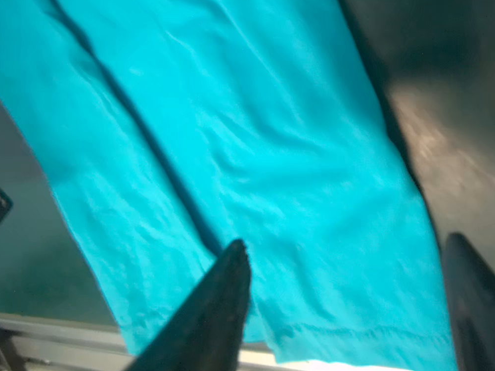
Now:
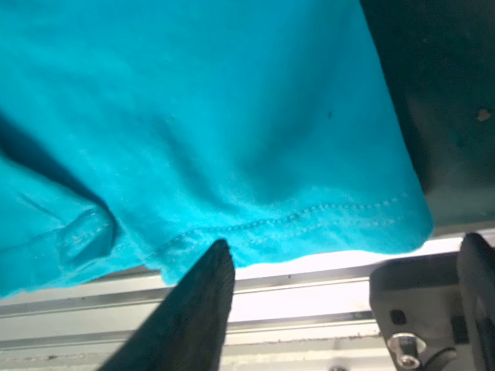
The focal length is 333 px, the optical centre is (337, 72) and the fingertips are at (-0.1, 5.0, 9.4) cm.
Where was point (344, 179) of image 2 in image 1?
[407, 314]
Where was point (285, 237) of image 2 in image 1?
[362, 346]
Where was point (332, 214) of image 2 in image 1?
[397, 338]
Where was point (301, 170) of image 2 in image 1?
[378, 301]
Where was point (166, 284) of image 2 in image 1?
[277, 362]
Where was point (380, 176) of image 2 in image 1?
[431, 319]
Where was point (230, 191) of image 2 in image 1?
[328, 303]
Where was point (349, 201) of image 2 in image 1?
[409, 331]
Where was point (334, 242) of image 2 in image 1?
[397, 360]
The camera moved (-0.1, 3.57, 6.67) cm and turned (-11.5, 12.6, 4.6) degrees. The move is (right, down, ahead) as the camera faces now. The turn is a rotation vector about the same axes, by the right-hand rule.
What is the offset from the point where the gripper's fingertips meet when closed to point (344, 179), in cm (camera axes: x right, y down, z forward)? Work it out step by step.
Same point in image 1: (407, 314)
Lens distortion: small, but non-square pixels can throw off triangulation
Depth by eye: about 10.1 cm
Right of the camera = (x - centre x) * depth / focal length = (344 - 337) * 10.1 / 333 = 0.2 cm
Down from the camera = (y - centre y) * depth / focal length = (179 - 72) * 10.1 / 333 = 3.2 cm
Offset = (right, down, depth) - fingertips = (0.2, 3.2, 10.1) - (-0.1, 5.0, 9.4) = (0.3, -1.8, 0.7) cm
Between the fingers? maybe
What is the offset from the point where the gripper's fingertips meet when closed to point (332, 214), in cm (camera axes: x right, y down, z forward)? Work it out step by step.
Same point in image 1: (397, 338)
Lens distortion: small, but non-square pixels can throw off triangulation
Depth by eye: about 10.7 cm
Right of the camera: about -0.2 cm
Down from the camera: about 4.3 cm
Offset = (right, down, depth) - fingertips = (-0.2, 4.3, 10.7) - (-0.1, 5.0, 9.4) = (-0.1, -0.7, 1.3) cm
Between the fingers? maybe
